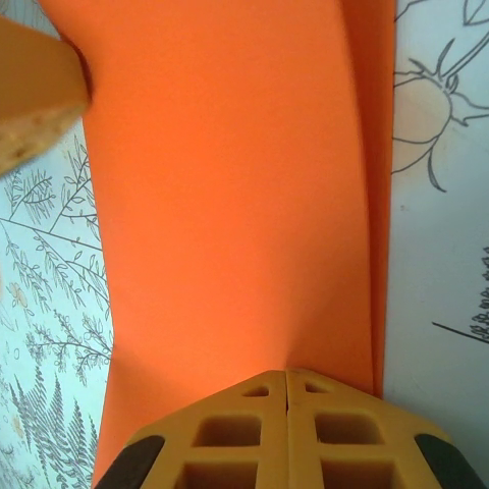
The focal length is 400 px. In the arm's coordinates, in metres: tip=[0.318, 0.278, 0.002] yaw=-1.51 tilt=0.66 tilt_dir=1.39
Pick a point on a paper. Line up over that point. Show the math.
Paper: pixel (226, 195)
Spot straight below the gripper: (289, 390)
Error right in the image ~ -0.016 m
Error up in the image ~ 0.044 m
Image right, in the arm's axes = (cos(yaw), sin(yaw)) = (cos(-1.51), sin(-1.51)) = (0.061, -0.998)
Image up, in the arm's axes = (-sin(yaw), cos(yaw)) = (0.998, 0.061)
Move = error right * image right + error up * image up = -0.016 * (0.061, -0.998) + 0.044 * (0.998, 0.061) = (0.043, 0.019) m
Target = tip + move = (0.318, 0.278) + (0.043, 0.019) = (0.361, 0.297) m
Distance to move = sqrt(0.043**2 + 0.019**2) = 0.047 m
Lined up before moving (within 0.02 m)? 0.047 >= 0.02, so no
